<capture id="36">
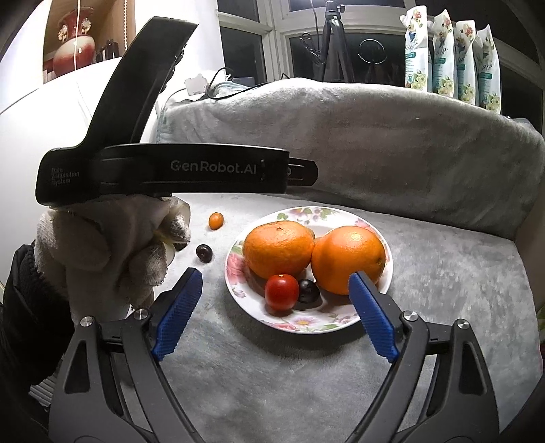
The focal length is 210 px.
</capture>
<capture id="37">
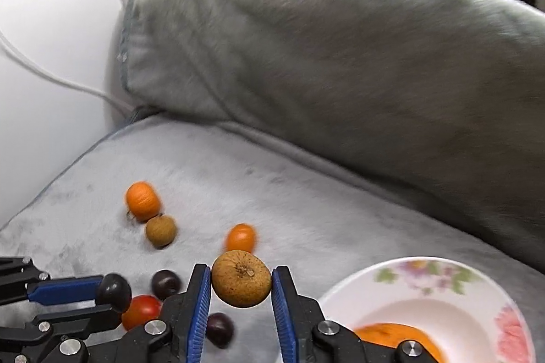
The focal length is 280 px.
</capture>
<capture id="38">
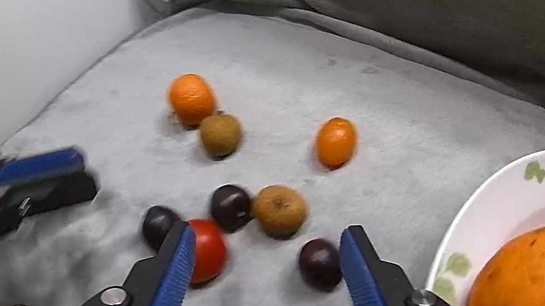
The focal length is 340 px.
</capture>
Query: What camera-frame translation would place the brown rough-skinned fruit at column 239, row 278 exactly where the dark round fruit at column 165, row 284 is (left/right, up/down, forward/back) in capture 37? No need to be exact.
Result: Left by 55 millimeters; down by 29 millimeters; forward by 82 millimeters
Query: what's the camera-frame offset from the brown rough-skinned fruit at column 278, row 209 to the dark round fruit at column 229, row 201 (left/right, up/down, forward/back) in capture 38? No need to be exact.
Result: Left by 25 millimeters; up by 2 millimeters; forward by 13 millimeters
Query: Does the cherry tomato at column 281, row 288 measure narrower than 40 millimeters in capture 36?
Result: Yes
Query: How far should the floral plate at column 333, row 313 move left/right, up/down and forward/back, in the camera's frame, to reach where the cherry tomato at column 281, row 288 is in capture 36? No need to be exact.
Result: Left by 47 millimeters; up by 25 millimeters; forward by 2 millimeters
